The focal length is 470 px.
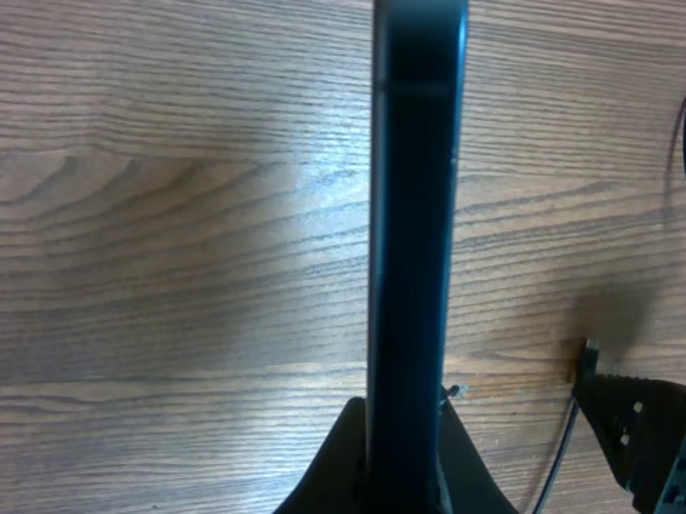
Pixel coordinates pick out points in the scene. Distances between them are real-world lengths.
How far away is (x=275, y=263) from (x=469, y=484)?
0.743ft

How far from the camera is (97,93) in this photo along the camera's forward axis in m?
0.248

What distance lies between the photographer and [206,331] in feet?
0.902

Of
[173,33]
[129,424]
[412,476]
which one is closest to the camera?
[412,476]

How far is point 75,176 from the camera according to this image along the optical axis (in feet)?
0.825

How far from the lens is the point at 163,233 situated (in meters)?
0.263

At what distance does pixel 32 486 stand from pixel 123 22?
0.256m

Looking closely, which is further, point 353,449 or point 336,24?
point 336,24

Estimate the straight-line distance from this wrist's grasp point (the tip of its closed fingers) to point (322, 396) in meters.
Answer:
0.207

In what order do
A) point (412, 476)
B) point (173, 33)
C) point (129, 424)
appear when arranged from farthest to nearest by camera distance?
point (129, 424) → point (173, 33) → point (412, 476)

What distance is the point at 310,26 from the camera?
26.1 centimetres

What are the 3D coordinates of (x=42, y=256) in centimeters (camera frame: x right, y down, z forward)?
(-15.6, 0.0, 25.4)

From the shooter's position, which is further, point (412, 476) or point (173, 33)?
point (173, 33)

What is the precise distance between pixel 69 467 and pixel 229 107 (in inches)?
8.70

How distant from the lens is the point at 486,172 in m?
0.292

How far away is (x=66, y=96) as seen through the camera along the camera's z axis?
24.5cm

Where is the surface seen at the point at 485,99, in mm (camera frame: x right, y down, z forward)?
(89, -99, 285)

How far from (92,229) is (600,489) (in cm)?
40.1

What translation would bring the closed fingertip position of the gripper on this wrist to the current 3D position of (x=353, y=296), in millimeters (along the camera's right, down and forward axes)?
(0, -10, 193)

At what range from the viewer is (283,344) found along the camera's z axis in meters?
0.284

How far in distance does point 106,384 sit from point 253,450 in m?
0.093

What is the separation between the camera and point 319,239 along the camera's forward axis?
27.9 cm

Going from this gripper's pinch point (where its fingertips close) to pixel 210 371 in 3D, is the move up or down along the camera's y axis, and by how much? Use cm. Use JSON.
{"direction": "down", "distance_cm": 3.4}

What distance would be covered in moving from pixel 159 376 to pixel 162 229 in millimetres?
85

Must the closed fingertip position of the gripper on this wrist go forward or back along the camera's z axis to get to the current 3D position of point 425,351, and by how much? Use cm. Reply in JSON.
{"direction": "back", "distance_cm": 4.0}

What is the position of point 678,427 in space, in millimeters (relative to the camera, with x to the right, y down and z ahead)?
(169, 86, 220)

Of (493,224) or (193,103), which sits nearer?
(193,103)
